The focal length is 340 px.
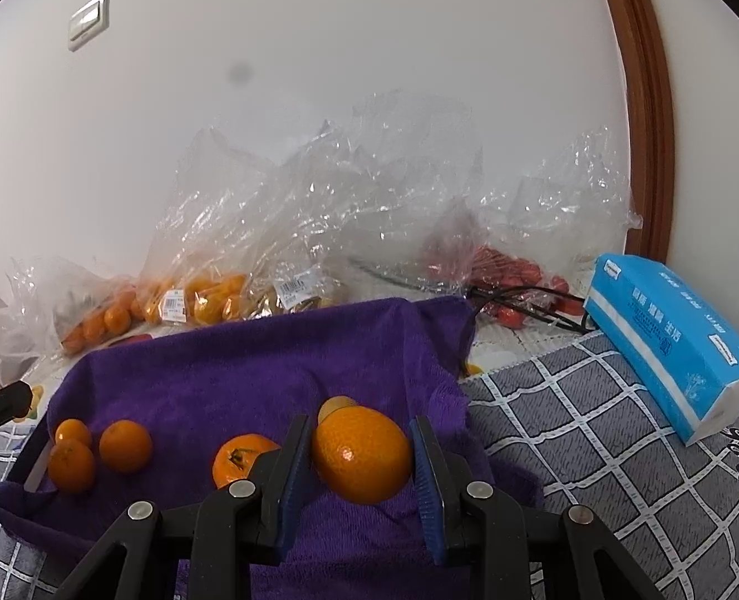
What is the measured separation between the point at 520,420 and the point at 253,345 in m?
0.214

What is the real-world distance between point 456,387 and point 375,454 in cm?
9.0

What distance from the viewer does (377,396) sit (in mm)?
222

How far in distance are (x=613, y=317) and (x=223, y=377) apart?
1.048 feet

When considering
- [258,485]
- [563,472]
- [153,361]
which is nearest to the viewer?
[258,485]

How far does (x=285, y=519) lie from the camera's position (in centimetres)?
6.6

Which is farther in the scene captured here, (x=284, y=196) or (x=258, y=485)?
(x=284, y=196)

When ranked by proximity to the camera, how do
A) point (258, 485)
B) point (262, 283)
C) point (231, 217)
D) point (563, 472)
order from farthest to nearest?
point (231, 217)
point (262, 283)
point (563, 472)
point (258, 485)

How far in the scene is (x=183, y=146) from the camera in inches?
14.60

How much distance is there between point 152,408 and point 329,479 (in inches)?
8.53

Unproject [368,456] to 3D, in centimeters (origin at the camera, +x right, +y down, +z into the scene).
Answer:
(0.0, 4.6, 9.4)

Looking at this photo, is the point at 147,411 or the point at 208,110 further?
the point at 208,110

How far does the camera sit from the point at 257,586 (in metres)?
0.096

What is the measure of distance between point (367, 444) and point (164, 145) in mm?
461

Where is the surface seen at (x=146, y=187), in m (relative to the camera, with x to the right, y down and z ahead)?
(-0.308, -0.168, 0.389)

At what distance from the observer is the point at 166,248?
1.182ft

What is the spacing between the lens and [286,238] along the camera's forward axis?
1.076ft

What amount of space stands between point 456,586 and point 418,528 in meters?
0.040

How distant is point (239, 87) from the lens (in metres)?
0.345

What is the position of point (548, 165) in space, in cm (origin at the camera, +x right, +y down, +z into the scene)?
(22.4, -17.5, 36.7)

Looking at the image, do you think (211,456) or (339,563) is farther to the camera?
(211,456)

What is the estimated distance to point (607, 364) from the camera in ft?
0.647

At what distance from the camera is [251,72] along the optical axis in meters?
0.337
